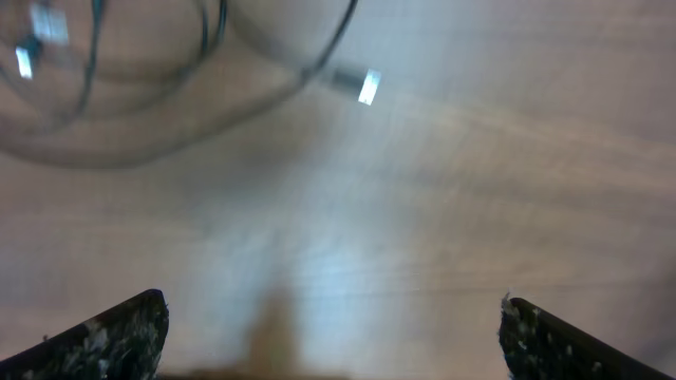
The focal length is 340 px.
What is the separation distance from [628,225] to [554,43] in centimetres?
23.8

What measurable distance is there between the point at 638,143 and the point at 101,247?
564 millimetres

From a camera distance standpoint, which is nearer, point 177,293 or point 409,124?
point 409,124

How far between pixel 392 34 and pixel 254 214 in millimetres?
212

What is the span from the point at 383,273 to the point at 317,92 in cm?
20.8

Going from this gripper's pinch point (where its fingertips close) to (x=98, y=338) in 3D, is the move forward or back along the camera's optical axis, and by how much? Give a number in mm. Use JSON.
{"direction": "back", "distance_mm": 27}

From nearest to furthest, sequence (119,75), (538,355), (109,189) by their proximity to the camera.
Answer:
1. (538,355)
2. (119,75)
3. (109,189)

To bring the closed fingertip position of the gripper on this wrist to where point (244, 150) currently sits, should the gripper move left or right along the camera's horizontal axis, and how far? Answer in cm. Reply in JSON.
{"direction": "left", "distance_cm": 8.7}

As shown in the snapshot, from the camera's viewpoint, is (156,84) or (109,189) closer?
(156,84)

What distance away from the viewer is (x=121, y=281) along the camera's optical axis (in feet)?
1.160

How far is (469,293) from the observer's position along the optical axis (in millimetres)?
406

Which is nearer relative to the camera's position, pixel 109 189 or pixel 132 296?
pixel 109 189

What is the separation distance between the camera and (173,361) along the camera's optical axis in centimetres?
39.5

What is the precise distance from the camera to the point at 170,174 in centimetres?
32.1

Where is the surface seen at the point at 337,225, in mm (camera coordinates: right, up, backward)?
(-2, -36, -356)

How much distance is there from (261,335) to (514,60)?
1.283 feet

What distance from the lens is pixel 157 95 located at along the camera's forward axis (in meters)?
0.296

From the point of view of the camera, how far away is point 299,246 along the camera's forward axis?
1.182 ft

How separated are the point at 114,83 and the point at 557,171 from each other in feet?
1.424

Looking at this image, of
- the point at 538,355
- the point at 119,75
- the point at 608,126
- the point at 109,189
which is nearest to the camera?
the point at 538,355

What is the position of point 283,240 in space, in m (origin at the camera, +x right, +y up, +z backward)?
(-0.057, -0.051, -0.356)

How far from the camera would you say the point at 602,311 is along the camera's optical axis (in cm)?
43.9

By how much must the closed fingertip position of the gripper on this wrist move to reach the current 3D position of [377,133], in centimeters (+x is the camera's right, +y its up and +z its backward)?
(3.8, 8.8, -23.2)

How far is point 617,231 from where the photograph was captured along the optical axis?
0.396m

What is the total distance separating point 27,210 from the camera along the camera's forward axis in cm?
31.9

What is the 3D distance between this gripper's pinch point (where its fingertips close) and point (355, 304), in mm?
315

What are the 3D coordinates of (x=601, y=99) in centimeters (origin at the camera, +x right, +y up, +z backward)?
(26.1, 9.1, -33.8)
